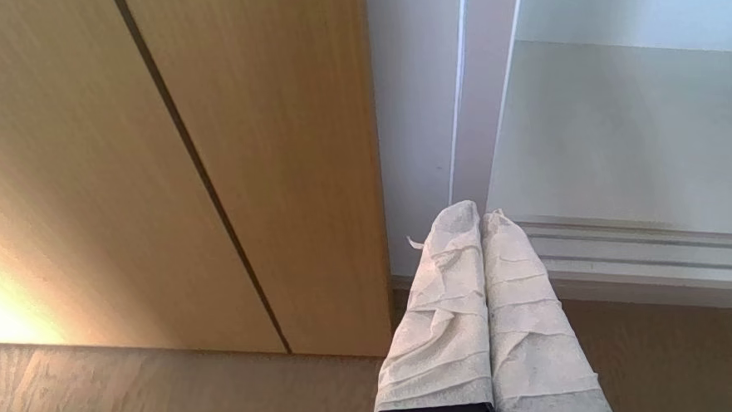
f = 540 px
The distance of the surface at column 170, row 239 from the surface at column 572, row 46 is about 950mm.
From where the picture was taken, the surface at column 288, row 272 is about 620mm away.
Of the surface at column 29, row 325 and the surface at column 205, row 181, the camera is farther from the surface at column 29, row 325.
The depth of the surface at column 170, row 239 is 583mm.
When the surface at column 459, row 135 and the surface at column 572, row 46 are compared by distance to the camera, the closer is the surface at column 459, row 135.
The surface at column 582, row 71 lies at roughly 1105mm from the camera.
From the surface at column 29, row 325 to the surface at column 288, row 272 it is 412mm.
